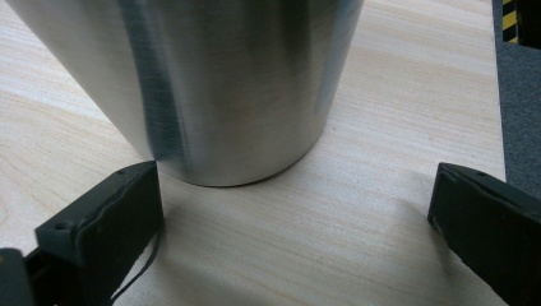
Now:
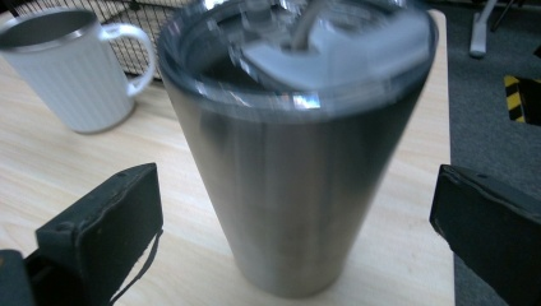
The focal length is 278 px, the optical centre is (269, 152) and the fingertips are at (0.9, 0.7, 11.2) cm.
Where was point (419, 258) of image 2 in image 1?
[445, 120]
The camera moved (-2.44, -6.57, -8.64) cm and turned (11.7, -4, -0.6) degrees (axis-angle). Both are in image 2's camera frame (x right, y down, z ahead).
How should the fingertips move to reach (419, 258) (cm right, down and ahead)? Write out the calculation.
In image 1: (445, 120)
Lens distortion: small
Corrected for the turn = (445, 120) rotated by (-11.7, 4, 0.6) degrees = (473, 179)
Shift in y = 179 − 258 = -79 px
Pixels from centre = 179 − 152 = 27 px
Depth = (focal length × move down − pixels from centre × move ahead) ÷ shift = (278 × (-6.57) − 27 × (-8.64)) ÷ (-79) = (-1826.46 − (-233.28)) ÷ (-79) = -1593.18 ÷ (-79) = 20.2 cm
Right of the camera = (x − centre x) × depth ÷ focal length = (419 − 269) × 20.2 ÷ 278 = 10.9 cm
Down from the camera = (y − centre y) × depth ÷ focal length = (258 − 152) × 20.2 ÷ 278 = 7.7 cm
Offset = (right, down, depth) − fingertips = (10.9, 7.7, 20.2) − (0.9, 0.7, 11.2) = (10.0, 7.0, 9.0) cm
Would the fingertips close on that exact spot? no
